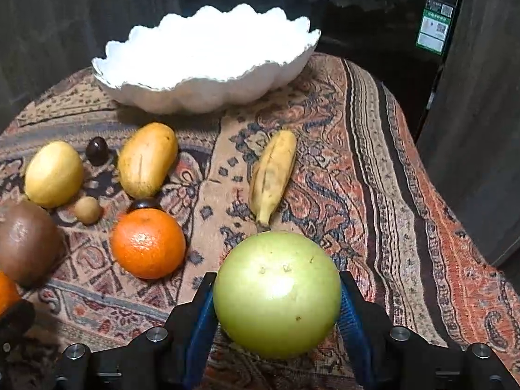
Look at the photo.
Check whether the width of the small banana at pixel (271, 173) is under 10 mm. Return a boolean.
false

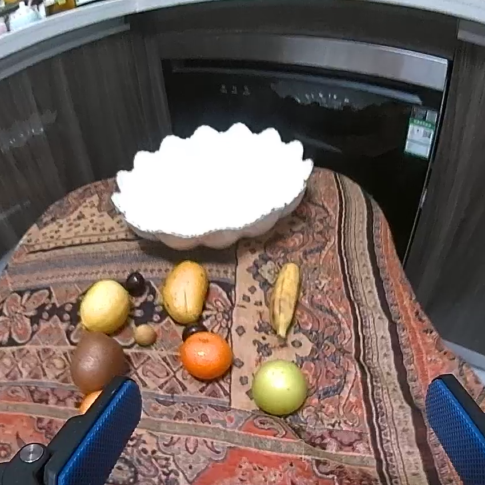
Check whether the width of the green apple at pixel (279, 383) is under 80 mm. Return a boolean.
true

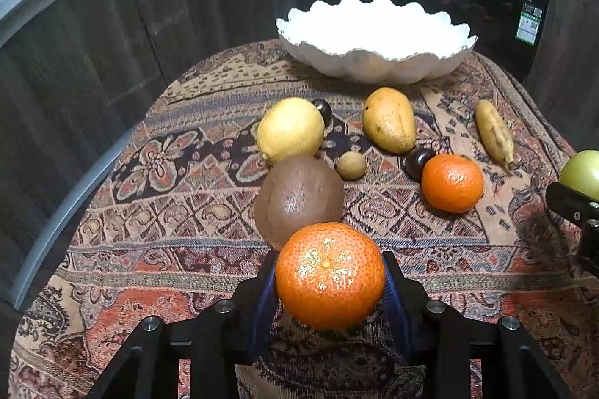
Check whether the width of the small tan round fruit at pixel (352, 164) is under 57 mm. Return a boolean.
true

